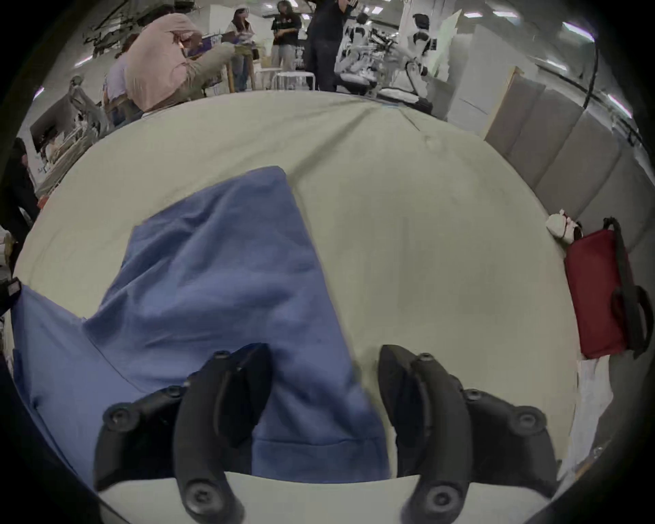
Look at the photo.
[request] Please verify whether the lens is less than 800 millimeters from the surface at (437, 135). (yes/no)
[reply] Yes
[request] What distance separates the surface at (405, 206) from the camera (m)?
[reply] 0.16 meters
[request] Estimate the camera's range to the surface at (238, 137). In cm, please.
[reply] 21 centimeters
